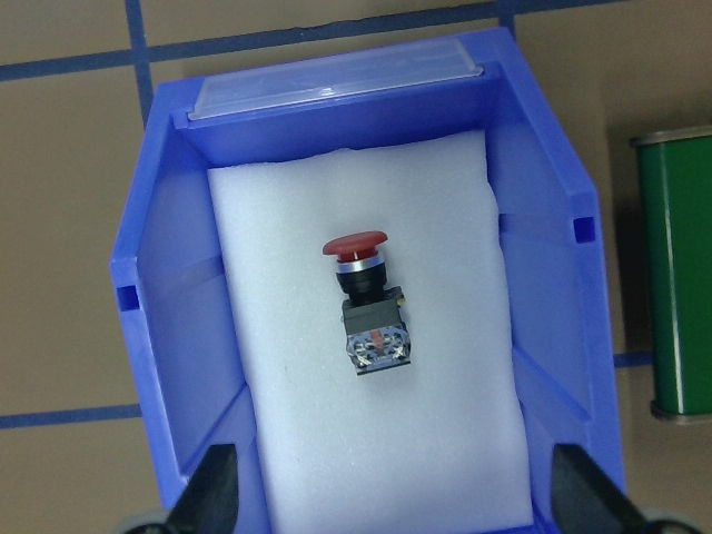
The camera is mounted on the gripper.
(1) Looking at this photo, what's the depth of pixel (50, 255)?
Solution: Looks like 0.355 m.
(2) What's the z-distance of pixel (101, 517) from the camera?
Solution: 0.379 m, roughly.
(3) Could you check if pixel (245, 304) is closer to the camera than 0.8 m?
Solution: yes
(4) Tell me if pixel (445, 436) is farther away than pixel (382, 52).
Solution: yes
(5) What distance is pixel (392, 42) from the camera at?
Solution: I'd estimate 0.333 m.
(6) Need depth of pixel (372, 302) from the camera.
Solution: I'd say 0.295 m.
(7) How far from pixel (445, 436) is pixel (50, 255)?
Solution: It's about 0.294 m.
